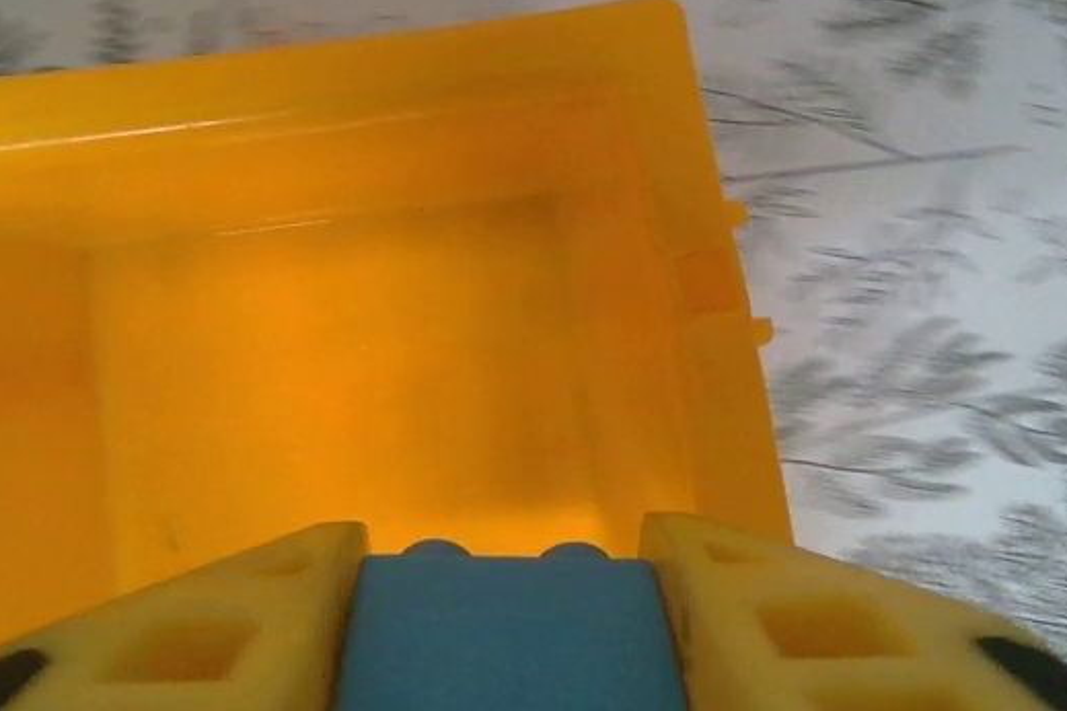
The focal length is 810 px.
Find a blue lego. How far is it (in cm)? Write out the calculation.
Position in the image: (510, 648)
Edges: (346, 643), (671, 643)
Span in pixels = 671 - 346 = 325 px
Physical span ≈ 3.0 cm
Depth = focal length * physical span / span in pixels = 810 * 3.0 / 325 = 7.5 cm
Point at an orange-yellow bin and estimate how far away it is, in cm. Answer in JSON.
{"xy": [348, 335], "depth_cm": 16.6}
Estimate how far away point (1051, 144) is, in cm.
17.3
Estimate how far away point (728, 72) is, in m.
0.17
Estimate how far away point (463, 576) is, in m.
0.08
